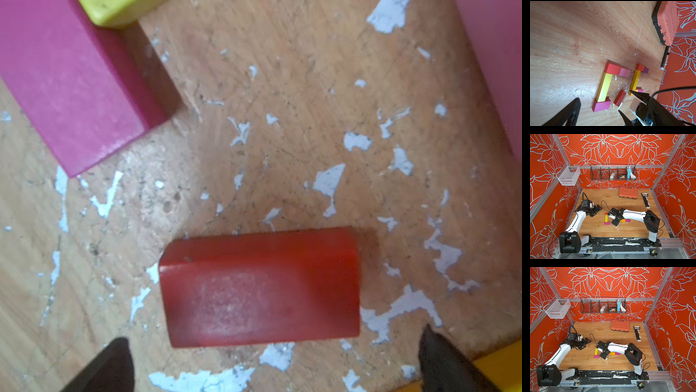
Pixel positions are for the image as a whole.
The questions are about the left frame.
- fingertip-to-loose dark red block located at (258,287) distance: 0.7in.
